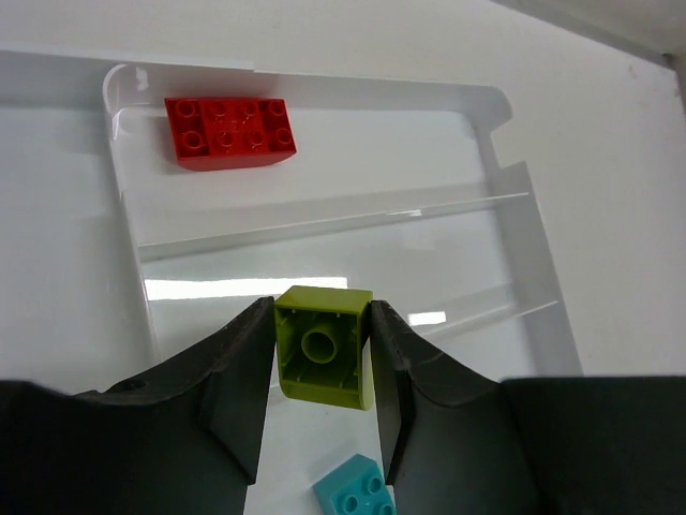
<question>Is point (x=127, y=70) farther from the camera than point (x=593, y=334)?</question>
<answer>no</answer>
<question>Identify whichever of point (x=56, y=274) and point (x=399, y=87) lies farther from the camera.</question>
<answer>point (x=399, y=87)</answer>
<question>Distance of point (x=615, y=367) from the lens?</question>
<answer>around 36.9 centimetres</answer>
<question>What is the Euclidean distance between point (x=593, y=334) and point (x=56, y=274)?</question>
<answer>around 39.1 centimetres</answer>
